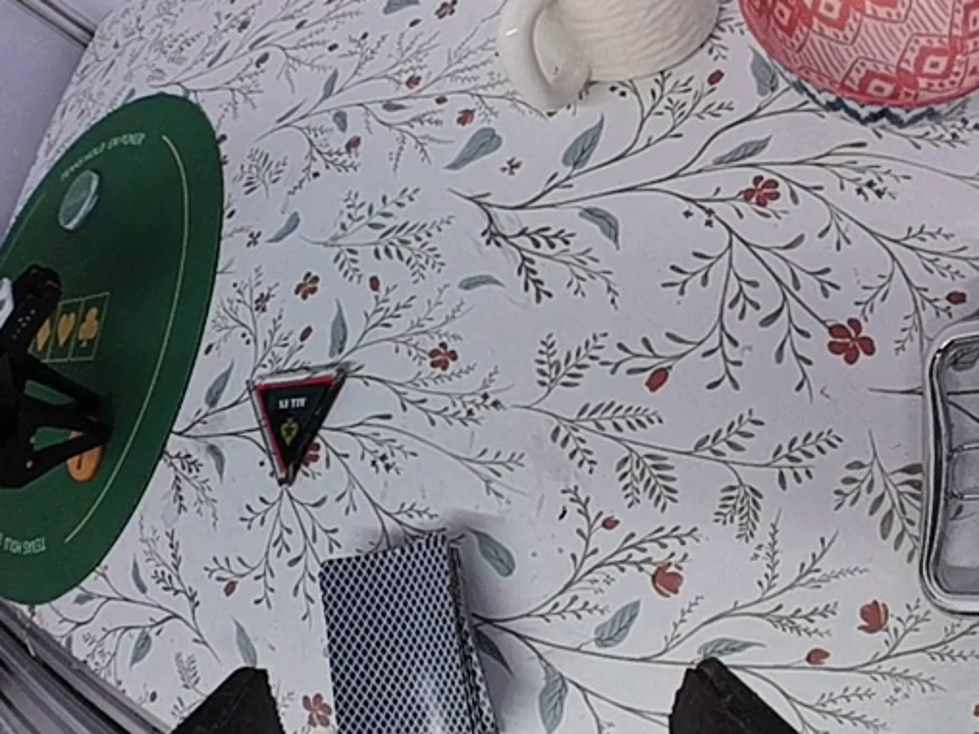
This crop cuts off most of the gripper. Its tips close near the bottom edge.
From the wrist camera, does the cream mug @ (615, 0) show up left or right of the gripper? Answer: right
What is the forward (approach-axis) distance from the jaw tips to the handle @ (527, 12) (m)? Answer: 0.225 metres
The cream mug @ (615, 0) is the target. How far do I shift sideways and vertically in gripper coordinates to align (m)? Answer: right: 0.064 metres, up: 0.123 metres
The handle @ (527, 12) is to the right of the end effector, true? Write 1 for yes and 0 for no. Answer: 1
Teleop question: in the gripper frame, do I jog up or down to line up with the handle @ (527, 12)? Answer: up
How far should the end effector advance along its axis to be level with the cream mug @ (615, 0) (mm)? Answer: 230 millimetres
